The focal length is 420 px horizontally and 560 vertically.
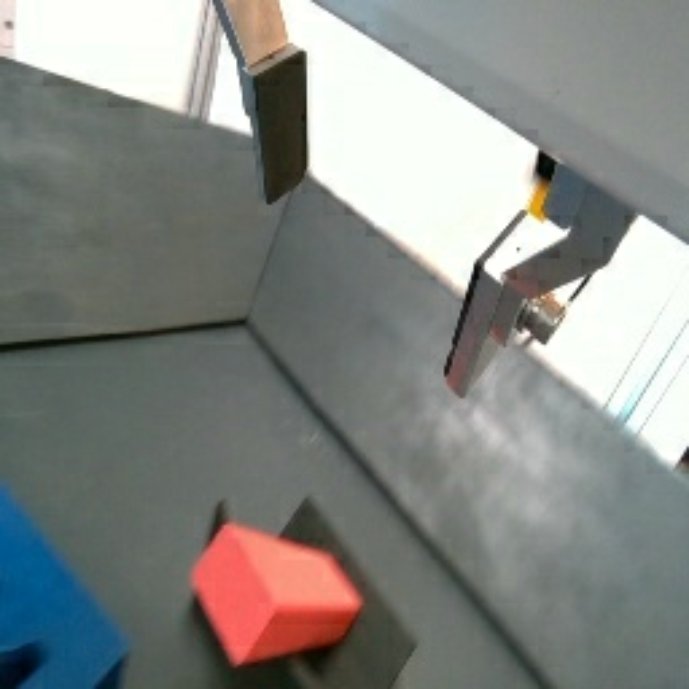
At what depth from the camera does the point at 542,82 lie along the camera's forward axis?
0.071 m

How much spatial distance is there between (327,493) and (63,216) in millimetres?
337

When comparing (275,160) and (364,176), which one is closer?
(275,160)

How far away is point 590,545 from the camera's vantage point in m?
0.396

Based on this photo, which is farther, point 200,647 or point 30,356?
point 30,356

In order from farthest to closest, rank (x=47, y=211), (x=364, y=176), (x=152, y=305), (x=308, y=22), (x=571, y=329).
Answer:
(x=308, y=22), (x=364, y=176), (x=571, y=329), (x=152, y=305), (x=47, y=211)

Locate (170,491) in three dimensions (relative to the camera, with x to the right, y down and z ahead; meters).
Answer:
(-0.138, 0.090, 0.350)

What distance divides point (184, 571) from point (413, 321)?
0.336 m

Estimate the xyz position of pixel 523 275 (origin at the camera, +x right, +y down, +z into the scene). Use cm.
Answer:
(4.7, -1.4, 10.6)

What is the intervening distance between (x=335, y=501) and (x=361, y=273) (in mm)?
243

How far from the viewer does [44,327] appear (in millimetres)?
400

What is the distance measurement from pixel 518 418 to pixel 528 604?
0.140 meters

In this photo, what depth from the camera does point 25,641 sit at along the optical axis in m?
0.195

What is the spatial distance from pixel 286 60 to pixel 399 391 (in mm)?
395

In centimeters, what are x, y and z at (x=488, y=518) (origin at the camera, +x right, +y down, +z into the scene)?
(15.3, 12.9, 42.3)

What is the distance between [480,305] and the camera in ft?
0.384

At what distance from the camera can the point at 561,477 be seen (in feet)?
1.390

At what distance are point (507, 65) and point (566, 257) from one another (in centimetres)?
4.0

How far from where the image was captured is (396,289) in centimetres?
54.9

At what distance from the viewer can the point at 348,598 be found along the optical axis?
0.294 m

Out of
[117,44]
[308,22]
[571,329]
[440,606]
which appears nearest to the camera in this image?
[440,606]

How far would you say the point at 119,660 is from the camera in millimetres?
207

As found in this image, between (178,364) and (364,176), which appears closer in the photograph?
(178,364)
